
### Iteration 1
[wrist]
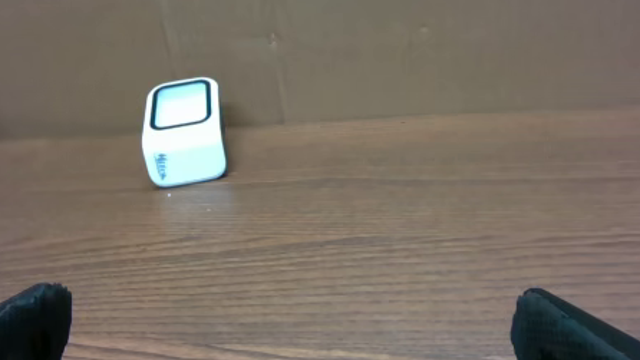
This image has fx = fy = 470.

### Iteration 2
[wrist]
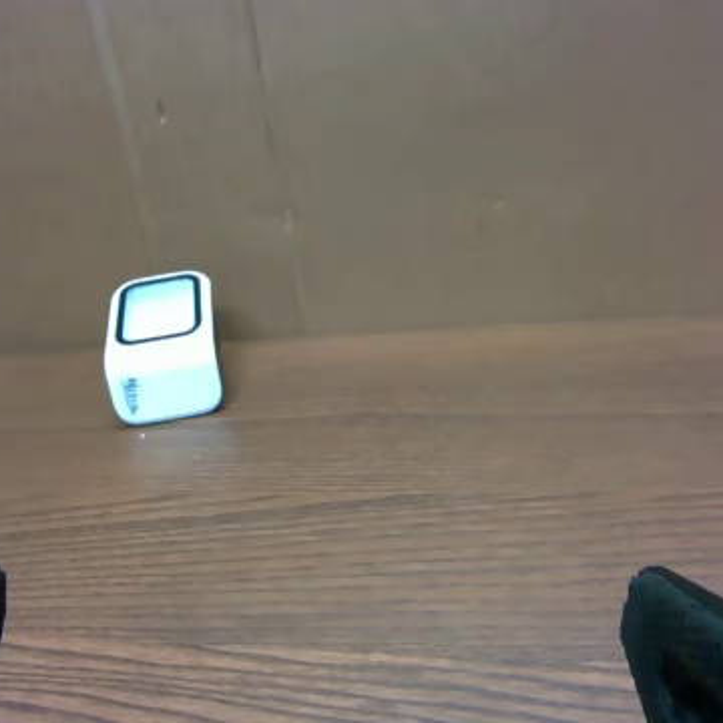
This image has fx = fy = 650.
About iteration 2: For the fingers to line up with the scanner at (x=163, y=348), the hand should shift 0.12 m to the left.
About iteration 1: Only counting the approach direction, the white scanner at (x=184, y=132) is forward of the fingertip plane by 0.39 m.
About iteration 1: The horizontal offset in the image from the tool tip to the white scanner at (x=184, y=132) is 0.12 m to the left.
